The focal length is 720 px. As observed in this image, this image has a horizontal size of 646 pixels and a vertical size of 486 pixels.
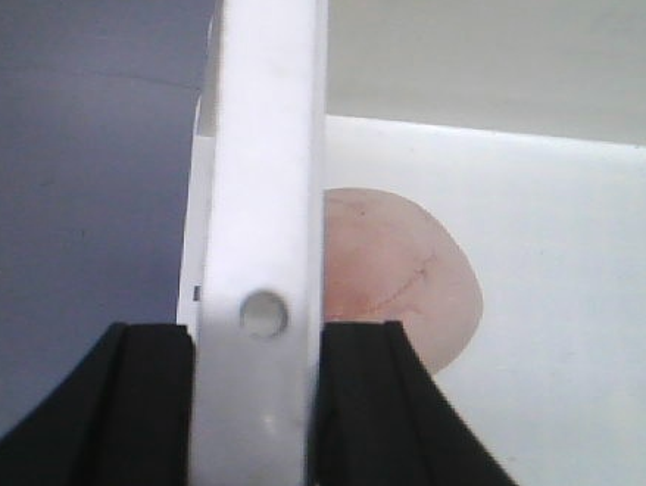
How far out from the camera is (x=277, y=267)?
0.10 metres

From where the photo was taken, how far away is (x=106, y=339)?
0.341ft

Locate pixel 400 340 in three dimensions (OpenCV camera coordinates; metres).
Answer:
(0.011, 0.014, 0.105)

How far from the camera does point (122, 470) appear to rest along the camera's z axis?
81 mm

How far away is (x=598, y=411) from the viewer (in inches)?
14.89

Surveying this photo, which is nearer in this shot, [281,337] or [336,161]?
[281,337]

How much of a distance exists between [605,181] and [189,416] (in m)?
0.45

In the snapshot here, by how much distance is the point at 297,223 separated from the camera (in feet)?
0.33

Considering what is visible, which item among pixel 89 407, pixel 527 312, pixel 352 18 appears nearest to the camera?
pixel 89 407

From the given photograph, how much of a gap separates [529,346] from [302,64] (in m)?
0.31

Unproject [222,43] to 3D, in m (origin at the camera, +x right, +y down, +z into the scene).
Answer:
(-0.016, -0.032, 0.112)

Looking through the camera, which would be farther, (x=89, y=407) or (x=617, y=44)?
(x=617, y=44)

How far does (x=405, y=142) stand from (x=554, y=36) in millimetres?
165

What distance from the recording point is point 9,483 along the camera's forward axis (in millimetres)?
74

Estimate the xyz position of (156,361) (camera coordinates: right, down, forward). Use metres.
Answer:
(-0.022, 0.016, 0.098)

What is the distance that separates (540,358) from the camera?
1.268ft

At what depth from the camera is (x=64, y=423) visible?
0.09m

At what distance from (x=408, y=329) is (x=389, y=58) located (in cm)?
12.7

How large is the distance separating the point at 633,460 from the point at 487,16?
8.74 inches

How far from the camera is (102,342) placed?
0.340 feet

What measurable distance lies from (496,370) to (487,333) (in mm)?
21

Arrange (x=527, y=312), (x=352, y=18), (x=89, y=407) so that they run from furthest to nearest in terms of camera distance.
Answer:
(x=527, y=312), (x=352, y=18), (x=89, y=407)

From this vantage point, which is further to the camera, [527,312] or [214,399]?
[527,312]
